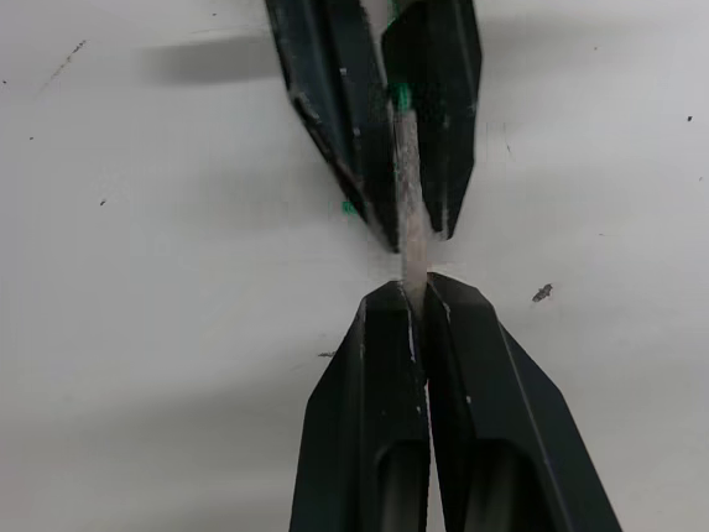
**Please tell me the depth of the point at (145,62) as seen from the camera.**
It's about 14.3 cm away.

**I'd like the distance from the camera to the point at (481,369).**
About 6.7 cm from the camera.

**What distance is the point at (453,295) from the camera at?**
About 8.2 cm.

